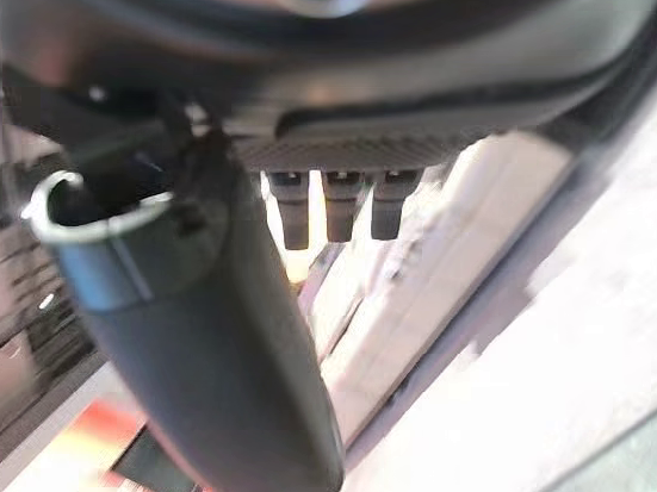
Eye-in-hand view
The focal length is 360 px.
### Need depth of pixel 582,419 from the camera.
28.5 centimetres

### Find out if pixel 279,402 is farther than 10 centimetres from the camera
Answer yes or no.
no

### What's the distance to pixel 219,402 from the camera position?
6.5 centimetres

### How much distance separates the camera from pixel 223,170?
5.7 centimetres

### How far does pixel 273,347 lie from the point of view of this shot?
6.7 centimetres

